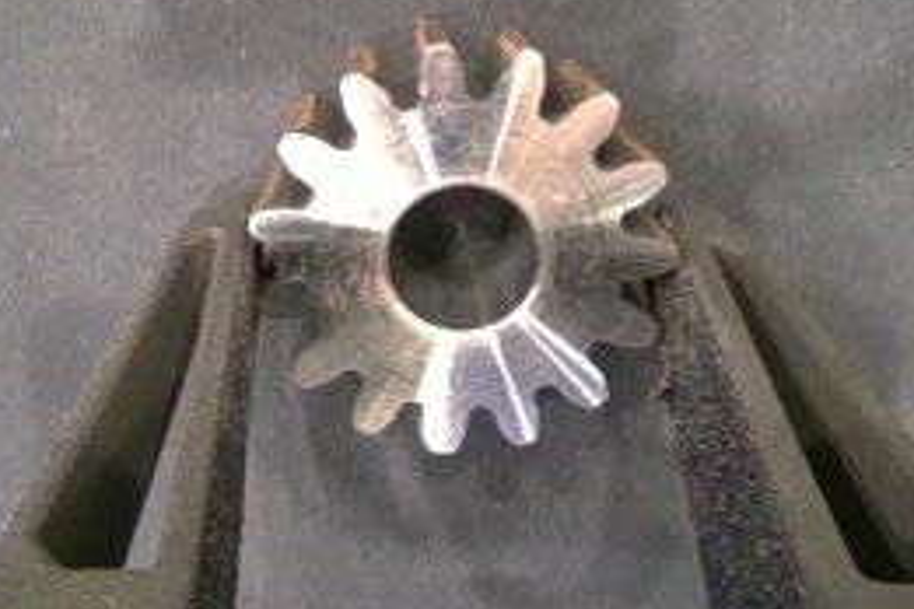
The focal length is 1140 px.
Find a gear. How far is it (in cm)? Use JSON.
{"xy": [464, 253], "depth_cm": 12.6}
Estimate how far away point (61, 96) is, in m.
0.133
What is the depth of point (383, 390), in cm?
12.2
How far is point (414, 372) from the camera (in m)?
0.121
